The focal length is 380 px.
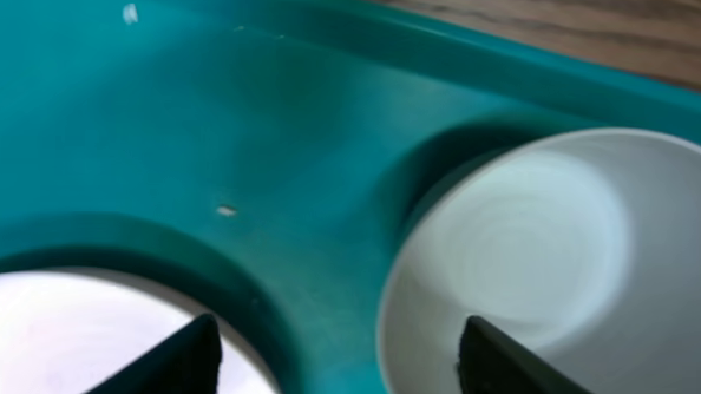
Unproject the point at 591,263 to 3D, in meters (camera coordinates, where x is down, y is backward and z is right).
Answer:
(0.028, -0.163, 0.101)

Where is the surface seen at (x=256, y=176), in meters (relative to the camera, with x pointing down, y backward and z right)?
(-0.008, -0.149, -0.037)

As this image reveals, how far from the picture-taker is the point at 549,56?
0.140 meters

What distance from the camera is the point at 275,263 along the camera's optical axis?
0.527ft

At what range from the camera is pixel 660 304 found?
0.154 metres

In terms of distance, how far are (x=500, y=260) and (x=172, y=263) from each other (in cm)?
13.8

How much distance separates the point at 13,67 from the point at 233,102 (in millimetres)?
80

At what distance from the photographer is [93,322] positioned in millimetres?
156

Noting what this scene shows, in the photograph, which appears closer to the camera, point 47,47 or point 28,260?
point 47,47

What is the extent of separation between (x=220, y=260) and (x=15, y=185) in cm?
8.6

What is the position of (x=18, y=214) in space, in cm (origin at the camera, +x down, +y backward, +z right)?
(0.7, -15.1, -13.6)

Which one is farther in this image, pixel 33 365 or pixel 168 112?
pixel 33 365

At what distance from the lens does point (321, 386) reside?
0.590 feet

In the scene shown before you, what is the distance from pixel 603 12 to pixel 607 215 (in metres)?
0.077

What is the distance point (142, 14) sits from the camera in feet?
0.429

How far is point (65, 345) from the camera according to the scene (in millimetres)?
158

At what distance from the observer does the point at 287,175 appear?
150mm

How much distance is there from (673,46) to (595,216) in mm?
67

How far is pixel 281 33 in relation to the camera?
13.5 centimetres
